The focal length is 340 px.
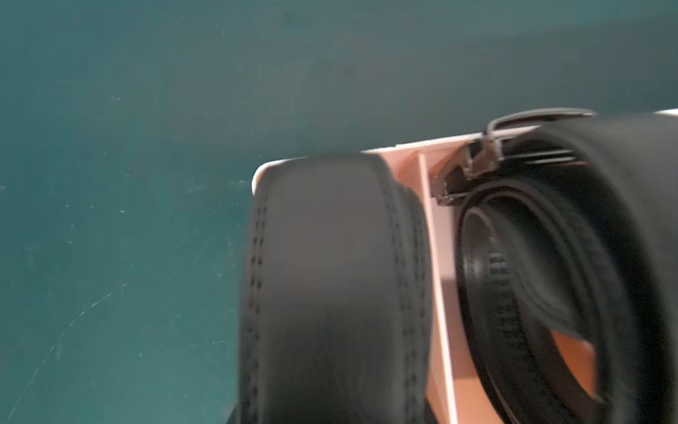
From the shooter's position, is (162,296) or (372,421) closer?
(372,421)

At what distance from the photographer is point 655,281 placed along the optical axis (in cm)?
7.0

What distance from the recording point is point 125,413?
0.659 ft

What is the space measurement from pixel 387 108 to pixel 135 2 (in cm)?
18.5

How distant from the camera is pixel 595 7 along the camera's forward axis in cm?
21.8

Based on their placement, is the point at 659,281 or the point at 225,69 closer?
the point at 659,281

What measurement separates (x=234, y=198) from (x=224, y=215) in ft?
0.040

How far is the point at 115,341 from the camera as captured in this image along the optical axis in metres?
0.205

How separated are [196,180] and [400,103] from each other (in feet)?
0.447

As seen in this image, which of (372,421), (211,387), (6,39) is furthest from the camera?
(6,39)

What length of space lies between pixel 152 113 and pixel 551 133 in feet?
0.726

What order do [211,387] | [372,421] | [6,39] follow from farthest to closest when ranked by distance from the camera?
1. [6,39]
2. [211,387]
3. [372,421]

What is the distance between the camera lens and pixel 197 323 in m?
0.205

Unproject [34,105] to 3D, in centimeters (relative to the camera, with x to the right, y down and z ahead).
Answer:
(-20.9, -6.8, 21.9)

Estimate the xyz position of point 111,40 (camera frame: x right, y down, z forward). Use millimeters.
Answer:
(-156, -109, 222)

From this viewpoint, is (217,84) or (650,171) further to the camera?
(217,84)

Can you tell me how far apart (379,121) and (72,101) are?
0.206m

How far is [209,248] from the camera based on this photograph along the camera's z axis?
0.209 m

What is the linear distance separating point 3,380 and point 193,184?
17.2 cm

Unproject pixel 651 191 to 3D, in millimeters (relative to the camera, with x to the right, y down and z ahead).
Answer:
(63, -4, 74)

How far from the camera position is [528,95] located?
0.214 m

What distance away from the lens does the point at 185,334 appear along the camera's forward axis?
20.4cm

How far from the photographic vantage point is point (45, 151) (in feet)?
0.708
